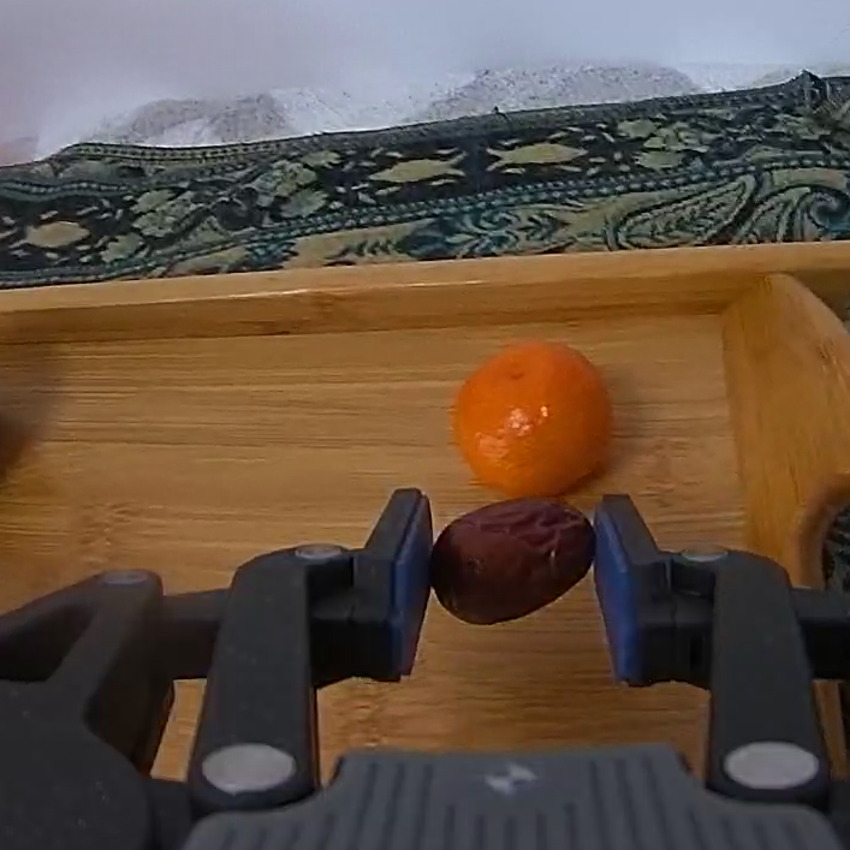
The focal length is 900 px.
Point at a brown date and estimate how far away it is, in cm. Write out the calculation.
Pixel: (513, 557)
Endpoints: (494, 503), (530, 612)
Span in pixels = sqrt((530 - 494)^2 + (612 - 503)^2) = 115 px
Real span ≈ 1.8 cm
Depth = focal length * real span / span in pixels = 900 * 1.8 / 115 = 14.1 cm
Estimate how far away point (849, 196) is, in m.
0.298
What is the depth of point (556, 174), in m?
0.340
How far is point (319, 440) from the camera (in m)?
0.233
